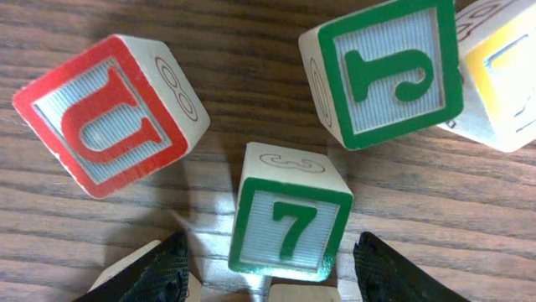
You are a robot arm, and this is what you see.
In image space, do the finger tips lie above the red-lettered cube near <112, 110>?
no
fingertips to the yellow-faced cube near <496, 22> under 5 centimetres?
no
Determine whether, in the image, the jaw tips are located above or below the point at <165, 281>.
above
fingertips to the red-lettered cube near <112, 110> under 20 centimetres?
yes
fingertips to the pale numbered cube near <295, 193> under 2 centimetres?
no
